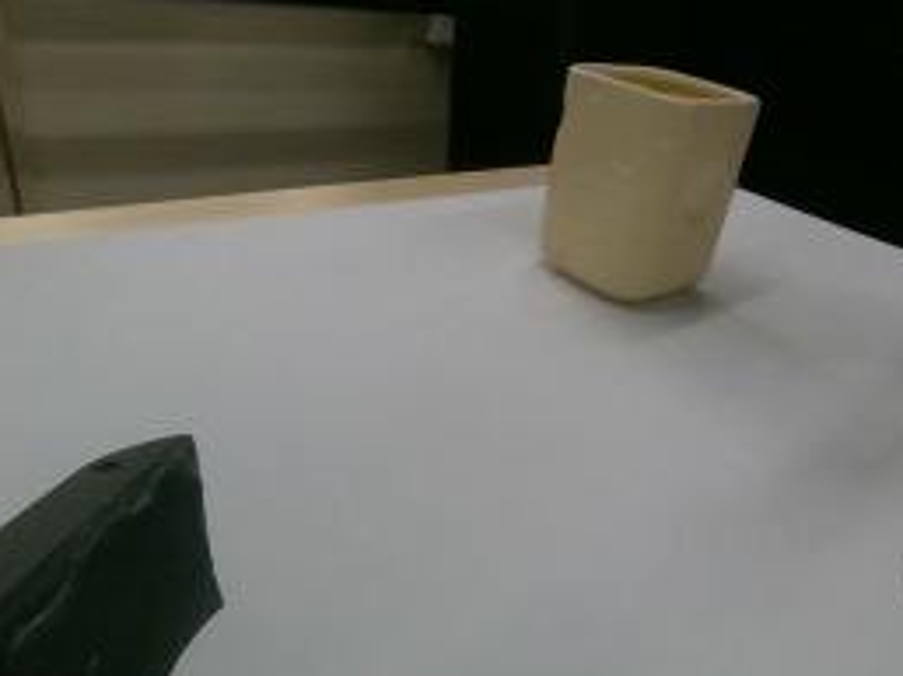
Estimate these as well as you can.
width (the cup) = 0.10 m
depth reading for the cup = 0.36 m
